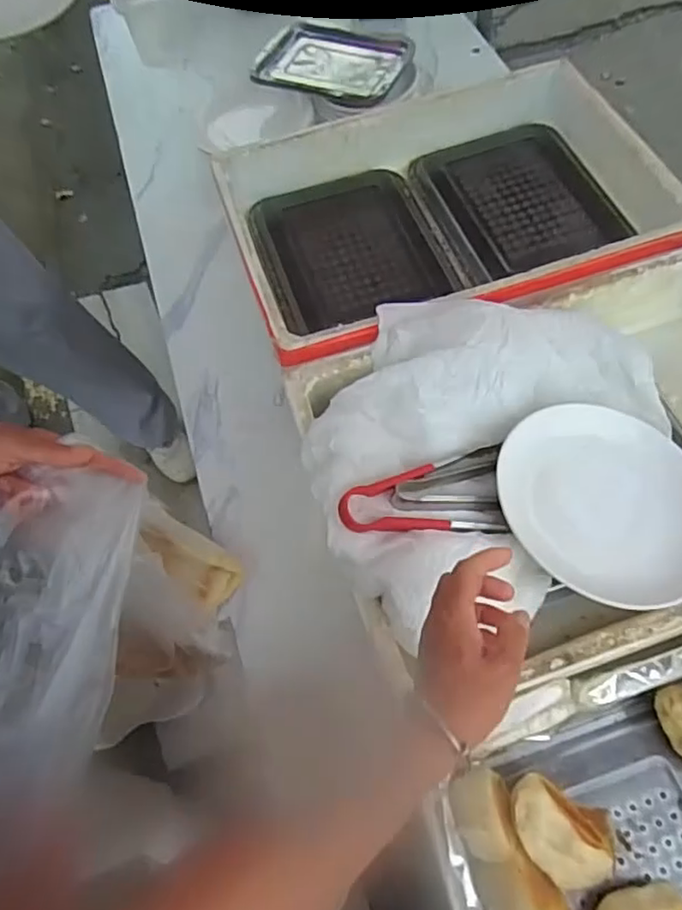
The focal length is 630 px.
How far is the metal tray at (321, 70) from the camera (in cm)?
108.6
